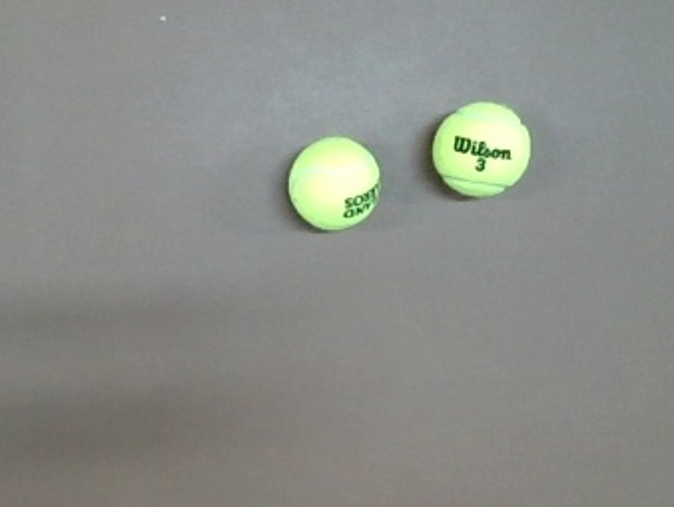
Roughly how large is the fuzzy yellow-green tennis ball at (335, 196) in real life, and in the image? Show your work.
Physical size ~ 6.6 cm
Edges: (335, 138), (335, 230)
Size in pixels = 230 - 138 = 92 px
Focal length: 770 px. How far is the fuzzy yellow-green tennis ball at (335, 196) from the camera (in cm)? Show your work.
Distance = focal length * physical size / size in pixels = 770 * 6.6 / 92 = 55.2 cm
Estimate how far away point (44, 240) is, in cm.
60.7
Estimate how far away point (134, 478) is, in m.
0.631
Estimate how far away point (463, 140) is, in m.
0.546
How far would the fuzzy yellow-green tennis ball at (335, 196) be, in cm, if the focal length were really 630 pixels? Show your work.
Distance = focal length * physical size / size in pixels = 630 * 6.6 / 92 = 45.2 cm
